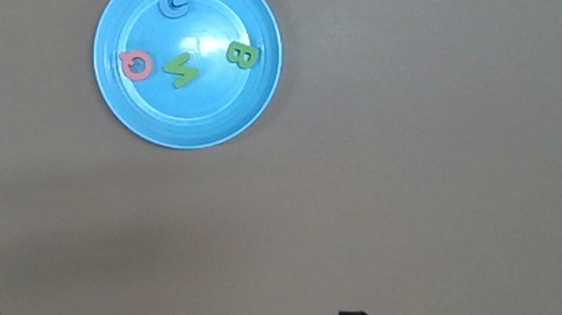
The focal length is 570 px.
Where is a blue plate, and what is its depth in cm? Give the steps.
Location: (190, 44)
Edges: (94, 54), (281, 54)
Apparent size = 281 − 94 = 187 px
True size ≈ 19.9 cm
Distance from the camera = focal length × true size / apparent size = 570 × 19.9 / 187 = 60.7 cm
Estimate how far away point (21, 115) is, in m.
0.624
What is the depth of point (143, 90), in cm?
61.7
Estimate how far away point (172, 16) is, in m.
0.616
